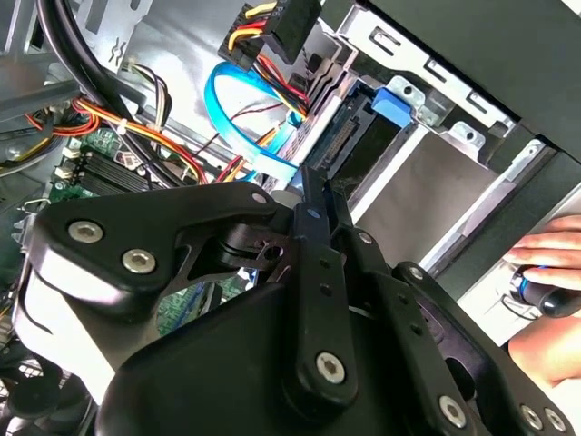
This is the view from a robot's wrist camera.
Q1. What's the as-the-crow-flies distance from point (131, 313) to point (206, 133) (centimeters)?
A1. My estimate is 26.8 centimeters.

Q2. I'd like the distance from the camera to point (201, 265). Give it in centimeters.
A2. 10.8 centimeters or so.

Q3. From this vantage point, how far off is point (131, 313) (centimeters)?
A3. Point (131, 313) sits about 7.0 centimeters away.

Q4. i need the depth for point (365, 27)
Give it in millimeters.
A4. Looks like 128 millimeters.

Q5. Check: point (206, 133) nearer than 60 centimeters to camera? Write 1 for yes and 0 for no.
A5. 1

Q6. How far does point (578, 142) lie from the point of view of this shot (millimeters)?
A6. 143 millimeters or so.

